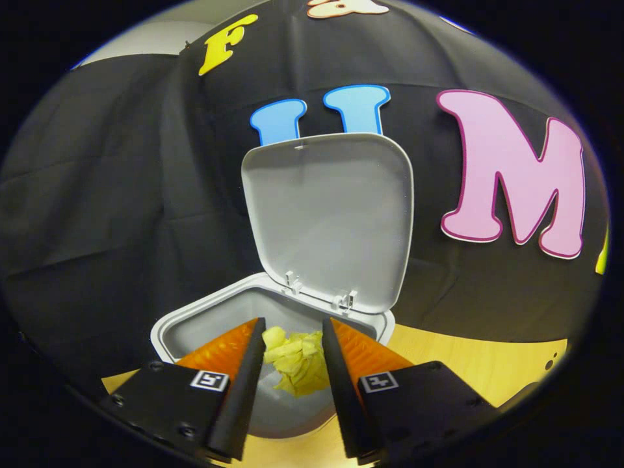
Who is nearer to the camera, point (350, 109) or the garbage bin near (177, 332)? The closer one is the garbage bin near (177, 332).
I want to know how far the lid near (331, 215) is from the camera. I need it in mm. That's 204 mm.
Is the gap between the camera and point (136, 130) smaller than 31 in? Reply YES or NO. YES
